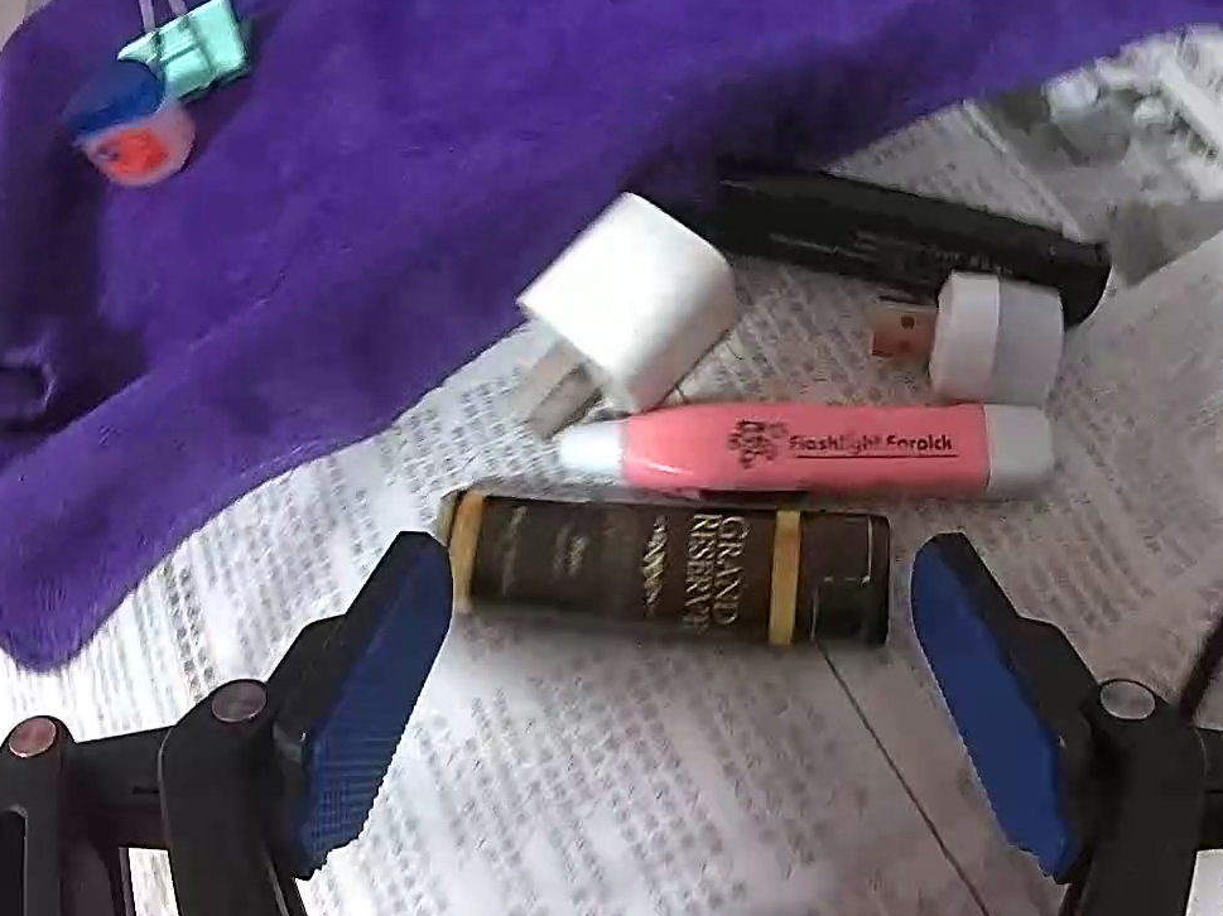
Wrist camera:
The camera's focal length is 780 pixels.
1. Is the black pen-like stick located at <898, 237> closest to the right or left edge of the photo?
A. right
B. left
A
2. Would a small pan to the right move the black pen-like stick located at <898, 237> closer to the edge of the picture?
A. no
B. yes
A
3. Were the photo reflected across its vertical midline, where would the white-capped USB stick located at <986, 326> end up, left or right?
A. left
B. right
A
